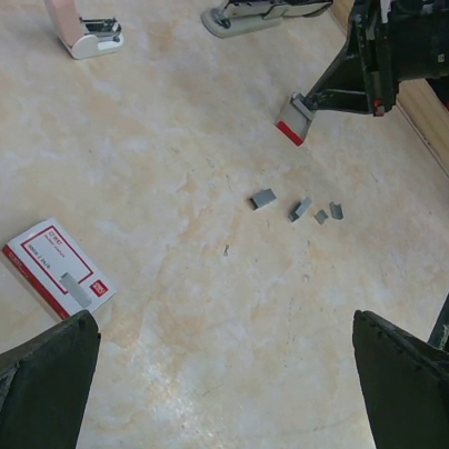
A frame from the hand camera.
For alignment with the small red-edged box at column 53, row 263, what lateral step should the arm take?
Best guess: 4.4 inches to the left.
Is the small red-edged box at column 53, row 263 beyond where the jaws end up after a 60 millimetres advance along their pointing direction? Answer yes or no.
Yes.
